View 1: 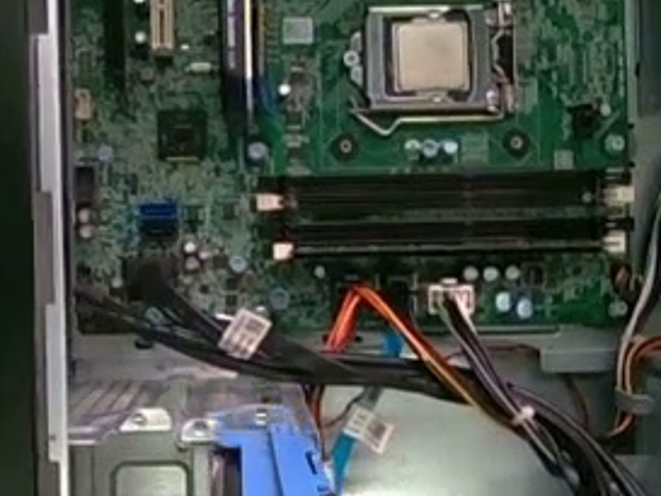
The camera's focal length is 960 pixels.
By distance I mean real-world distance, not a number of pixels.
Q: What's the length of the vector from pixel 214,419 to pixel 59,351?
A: approximately 2.2 inches
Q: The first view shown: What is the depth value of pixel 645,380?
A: approximately 16.6 inches
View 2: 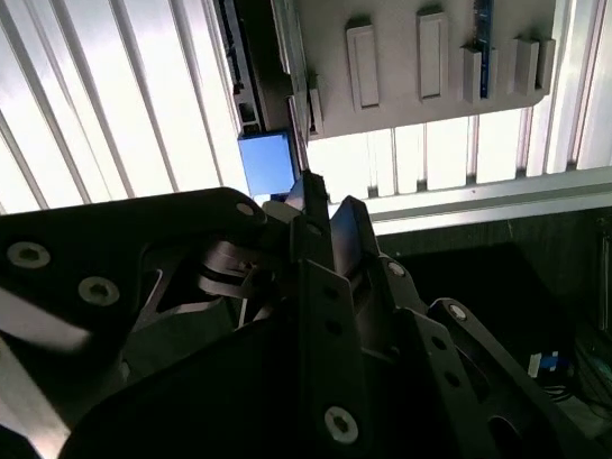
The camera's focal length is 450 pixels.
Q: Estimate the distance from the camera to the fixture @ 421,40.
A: approximately 11.6 inches
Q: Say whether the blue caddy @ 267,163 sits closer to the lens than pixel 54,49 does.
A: yes
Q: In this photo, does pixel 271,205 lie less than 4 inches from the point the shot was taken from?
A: no
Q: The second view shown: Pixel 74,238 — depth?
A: approximately 3.1 inches
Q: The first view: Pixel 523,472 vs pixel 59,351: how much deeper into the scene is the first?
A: approximately 7.2 inches
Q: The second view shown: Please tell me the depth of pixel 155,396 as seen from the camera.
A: approximately 2.6 inches
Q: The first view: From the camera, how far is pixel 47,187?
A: approximately 10.3 inches
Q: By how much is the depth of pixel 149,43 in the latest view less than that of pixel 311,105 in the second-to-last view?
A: 4.5 inches
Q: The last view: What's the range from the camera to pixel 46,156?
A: approximately 13.8 inches
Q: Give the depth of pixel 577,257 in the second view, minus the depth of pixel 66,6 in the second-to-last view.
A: 36.6 inches
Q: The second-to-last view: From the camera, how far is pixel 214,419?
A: approximately 11.5 inches
